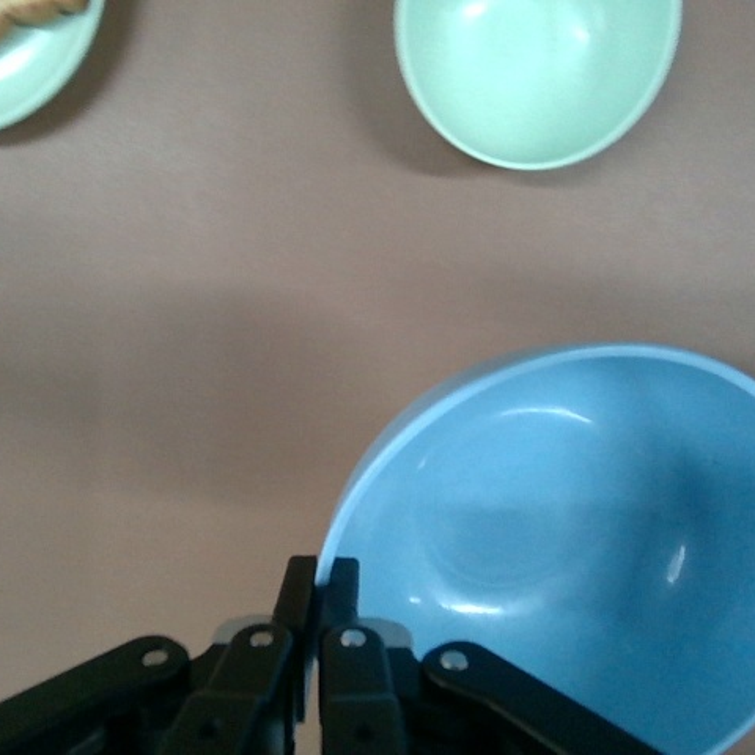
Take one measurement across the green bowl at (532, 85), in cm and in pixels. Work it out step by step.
Actual span ≈ 12.4 cm
Edge pixels: (408, 84), (661, 84)
Span in the image = 661 - 408 = 253 px
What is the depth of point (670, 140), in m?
0.354
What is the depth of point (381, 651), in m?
0.115
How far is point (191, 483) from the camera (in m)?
0.411
